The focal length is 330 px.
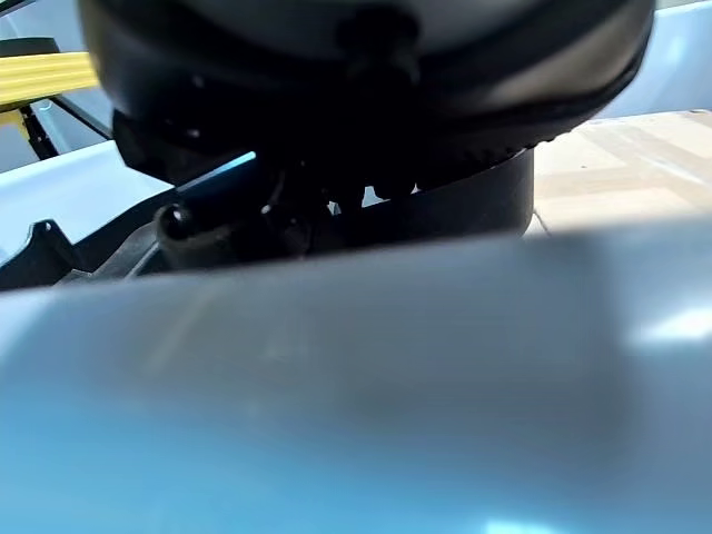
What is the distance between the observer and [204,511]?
34 millimetres

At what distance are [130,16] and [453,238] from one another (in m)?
0.057

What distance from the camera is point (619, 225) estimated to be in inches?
2.92

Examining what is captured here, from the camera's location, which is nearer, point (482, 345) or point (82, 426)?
point (82, 426)

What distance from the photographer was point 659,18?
0.265 meters

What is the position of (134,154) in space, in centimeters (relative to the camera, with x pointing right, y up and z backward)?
(-3.5, 2.0, -5.3)

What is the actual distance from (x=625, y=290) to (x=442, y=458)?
82 millimetres

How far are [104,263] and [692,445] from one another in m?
0.144

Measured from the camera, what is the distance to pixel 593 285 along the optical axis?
89mm

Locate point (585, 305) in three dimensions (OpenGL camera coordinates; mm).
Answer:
(57, -7, -83)

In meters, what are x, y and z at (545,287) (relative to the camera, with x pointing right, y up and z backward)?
(0.050, -0.002, -0.089)

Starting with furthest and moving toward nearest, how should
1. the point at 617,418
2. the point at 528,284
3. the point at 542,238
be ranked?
the point at 528,284 > the point at 542,238 > the point at 617,418

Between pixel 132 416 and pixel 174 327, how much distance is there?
0.013 metres

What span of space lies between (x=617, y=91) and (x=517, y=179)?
19mm

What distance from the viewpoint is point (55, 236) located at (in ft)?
0.344

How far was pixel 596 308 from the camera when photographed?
81mm

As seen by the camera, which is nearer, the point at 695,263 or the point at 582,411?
the point at 582,411

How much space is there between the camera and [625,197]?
134mm

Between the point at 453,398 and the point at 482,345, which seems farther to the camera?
the point at 482,345

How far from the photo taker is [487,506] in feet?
0.110

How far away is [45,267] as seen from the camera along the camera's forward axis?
0.100 m

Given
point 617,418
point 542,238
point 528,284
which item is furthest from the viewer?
point 528,284
